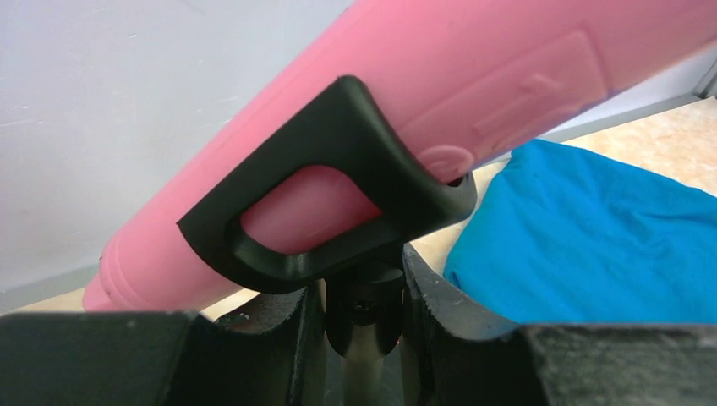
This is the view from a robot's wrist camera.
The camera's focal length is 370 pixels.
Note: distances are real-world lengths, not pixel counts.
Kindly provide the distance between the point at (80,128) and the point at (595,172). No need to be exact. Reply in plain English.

approx 17 in

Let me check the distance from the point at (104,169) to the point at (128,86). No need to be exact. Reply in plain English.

Around 3 in, point to point.

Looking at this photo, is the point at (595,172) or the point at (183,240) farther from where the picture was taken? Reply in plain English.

My answer is the point at (595,172).

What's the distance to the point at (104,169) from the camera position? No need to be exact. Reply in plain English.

I'd estimate 10 in.

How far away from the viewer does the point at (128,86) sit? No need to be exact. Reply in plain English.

The point at (128,86) sits about 9 in away.

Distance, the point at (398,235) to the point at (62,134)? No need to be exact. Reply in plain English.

Straight line: 11 in.

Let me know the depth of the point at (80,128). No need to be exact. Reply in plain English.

Close to 9 in.

